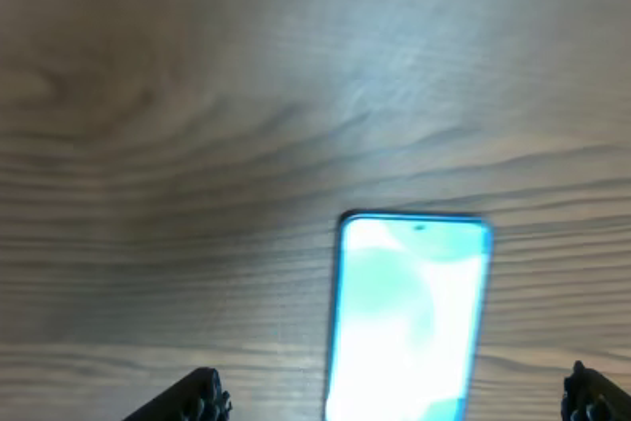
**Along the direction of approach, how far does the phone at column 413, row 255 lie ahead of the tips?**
145 millimeters along the approach axis.

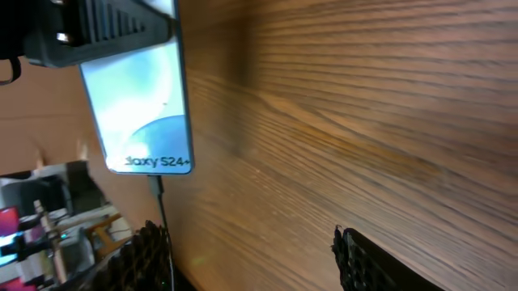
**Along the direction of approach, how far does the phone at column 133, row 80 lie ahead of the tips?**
121 millimeters along the approach axis.

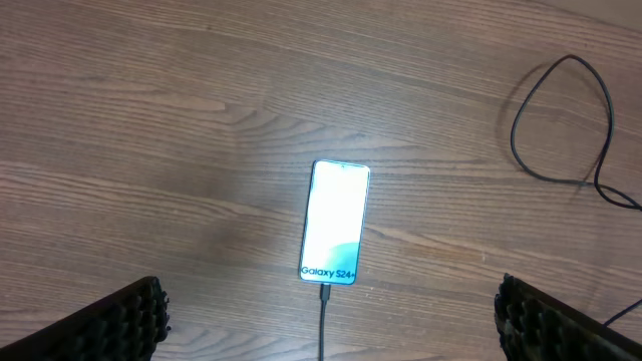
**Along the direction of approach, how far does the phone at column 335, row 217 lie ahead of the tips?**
291 millimeters along the approach axis.

